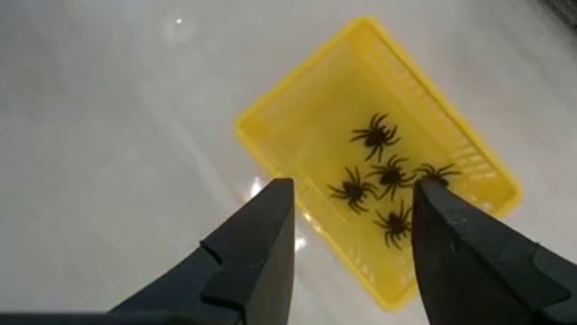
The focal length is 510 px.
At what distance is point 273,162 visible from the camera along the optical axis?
0.343 meters

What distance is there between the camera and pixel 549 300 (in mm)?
61

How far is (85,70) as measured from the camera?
39.1 centimetres

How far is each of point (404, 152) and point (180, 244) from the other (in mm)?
175

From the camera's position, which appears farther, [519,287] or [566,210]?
[566,210]

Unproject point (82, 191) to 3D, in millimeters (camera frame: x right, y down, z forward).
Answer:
(-151, 21, 390)

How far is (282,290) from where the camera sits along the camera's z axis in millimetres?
88

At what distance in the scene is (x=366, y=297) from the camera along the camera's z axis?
37.2 cm

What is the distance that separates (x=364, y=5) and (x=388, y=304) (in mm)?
211

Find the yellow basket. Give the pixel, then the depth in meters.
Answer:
(287,109), 0.362 meters

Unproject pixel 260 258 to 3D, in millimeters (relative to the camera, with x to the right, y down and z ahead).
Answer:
(-4, 13, 73)

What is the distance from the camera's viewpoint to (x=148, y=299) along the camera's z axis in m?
0.063

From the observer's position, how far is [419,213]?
0.099 m

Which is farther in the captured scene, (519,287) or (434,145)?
(434,145)

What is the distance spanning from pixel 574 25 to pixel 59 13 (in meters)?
0.381

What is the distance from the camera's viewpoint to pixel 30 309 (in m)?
0.393

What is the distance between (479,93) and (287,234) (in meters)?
0.319

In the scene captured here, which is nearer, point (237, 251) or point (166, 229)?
point (237, 251)
